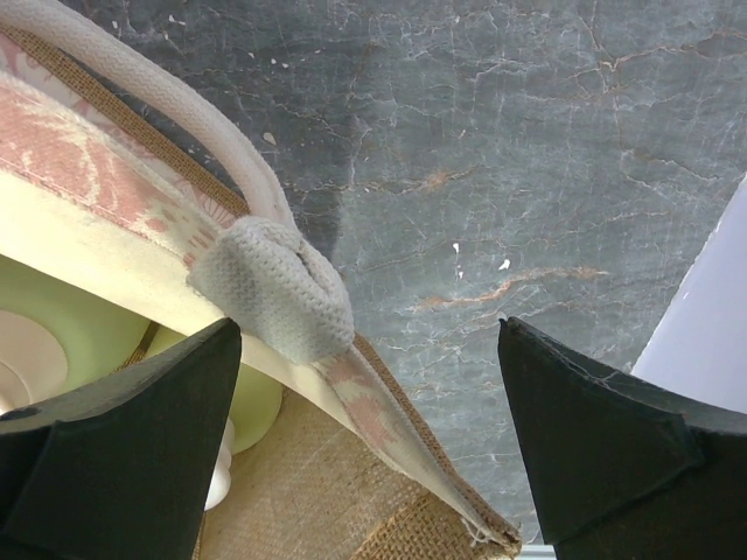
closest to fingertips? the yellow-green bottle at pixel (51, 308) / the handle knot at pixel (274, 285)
handle knot
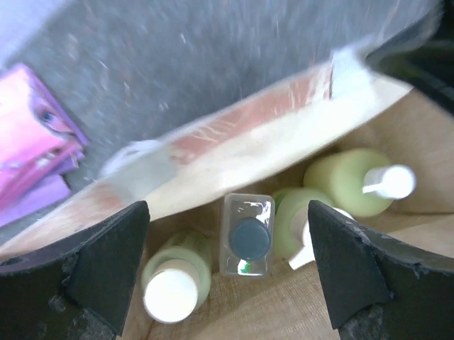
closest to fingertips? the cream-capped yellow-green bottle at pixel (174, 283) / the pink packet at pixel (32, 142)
cream-capped yellow-green bottle
